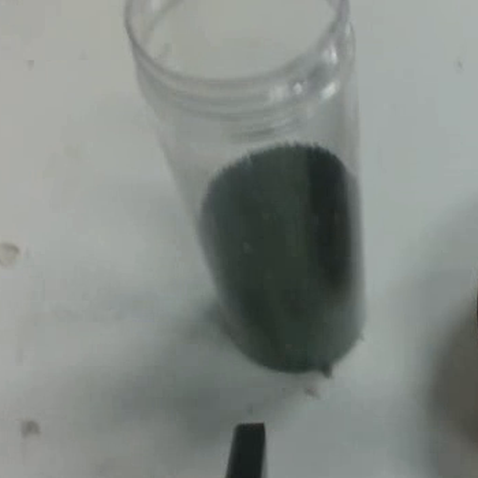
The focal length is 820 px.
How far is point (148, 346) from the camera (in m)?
0.379
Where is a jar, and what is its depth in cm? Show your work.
Location: (260, 178)
Opposite edges: (172, 175), (357, 168)
Size in pixels = √((357 − 172)² + (175 − 168)²) = 185 px
Real size ≈ 6.1 cm
Depth = focal length × real size / size in pixels = 820 × 6.1 / 185 = 27.0 cm
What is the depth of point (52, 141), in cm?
44.1
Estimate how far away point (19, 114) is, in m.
0.452
